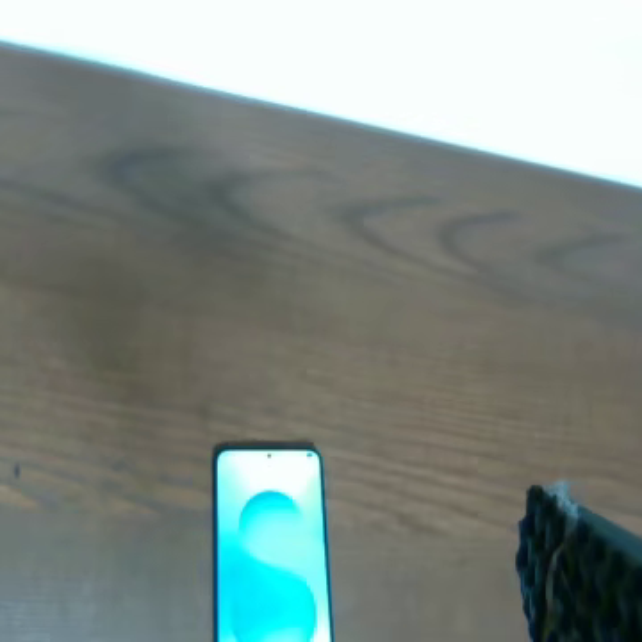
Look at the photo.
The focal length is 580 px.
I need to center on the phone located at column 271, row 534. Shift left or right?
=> right
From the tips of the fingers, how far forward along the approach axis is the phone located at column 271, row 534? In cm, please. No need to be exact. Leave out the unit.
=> 20
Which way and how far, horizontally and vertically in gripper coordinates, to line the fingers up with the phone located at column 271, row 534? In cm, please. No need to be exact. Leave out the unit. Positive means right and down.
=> 1, 22
